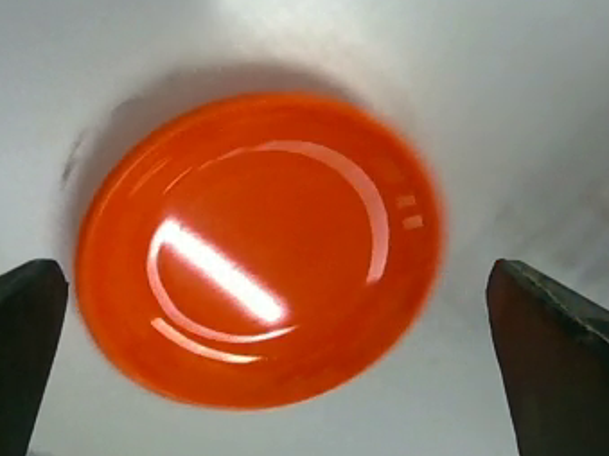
Prompt: How far off is point (358, 119) from whoever took this picture?
1) 7.8 cm
2) 49.4 cm
3) 26.6 cm
4) 14.4 cm
Response: 3) 26.6 cm

Prompt: Estimate the camera's range to point (559, 203).
1) 33.8 cm
2) 73.1 cm
Response: 1) 33.8 cm

Prompt: What distance separates point (49, 394) from the camera?
1) 30.4 cm
2) 54.7 cm
Response: 1) 30.4 cm

Prompt: the depth at point (604, 31)?
1) 17.5 cm
2) 29.9 cm
3) 5.9 cm
4) 10.2 cm
Response: 2) 29.9 cm

Prompt: What's the depth to point (403, 255)?
1) 15.0 cm
2) 30.7 cm
Response: 2) 30.7 cm

